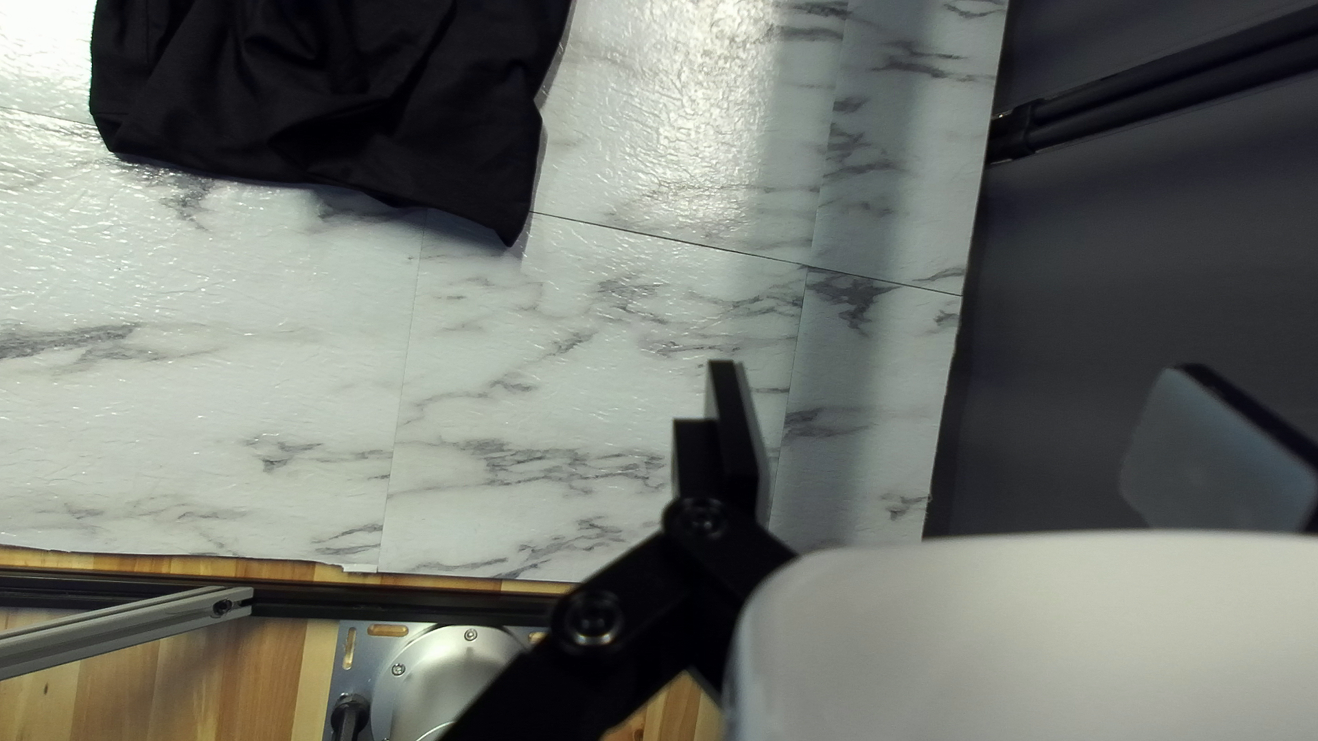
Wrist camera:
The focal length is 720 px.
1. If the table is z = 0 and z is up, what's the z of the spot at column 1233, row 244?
19.8 cm
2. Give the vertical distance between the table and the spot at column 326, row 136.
1.7 cm
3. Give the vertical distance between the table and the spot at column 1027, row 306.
4.5 cm
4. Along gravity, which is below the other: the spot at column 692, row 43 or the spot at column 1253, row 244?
the spot at column 692, row 43
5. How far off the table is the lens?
54.4 cm
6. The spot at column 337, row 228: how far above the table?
0.0 cm
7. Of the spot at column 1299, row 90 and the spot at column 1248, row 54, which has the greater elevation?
the spot at column 1299, row 90
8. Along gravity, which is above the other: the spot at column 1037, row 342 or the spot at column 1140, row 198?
the spot at column 1140, row 198
